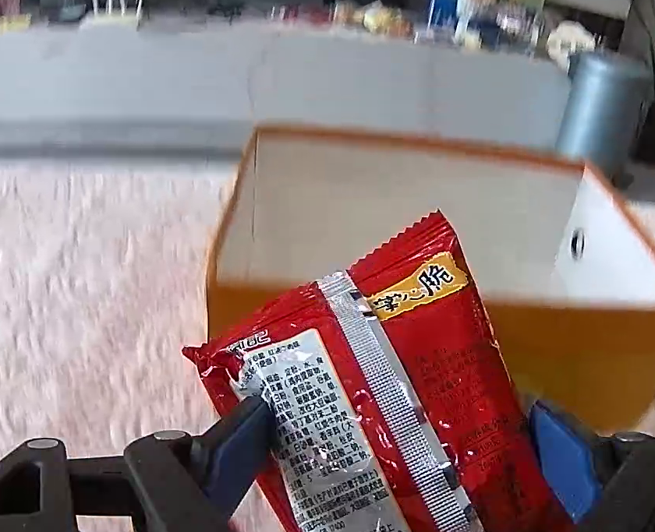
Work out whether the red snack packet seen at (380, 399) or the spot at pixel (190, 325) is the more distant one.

The spot at pixel (190, 325).

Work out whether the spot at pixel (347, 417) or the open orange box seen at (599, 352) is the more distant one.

The open orange box seen at (599, 352).

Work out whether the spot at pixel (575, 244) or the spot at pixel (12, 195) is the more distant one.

The spot at pixel (12, 195).

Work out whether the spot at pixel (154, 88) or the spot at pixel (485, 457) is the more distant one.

The spot at pixel (154, 88).

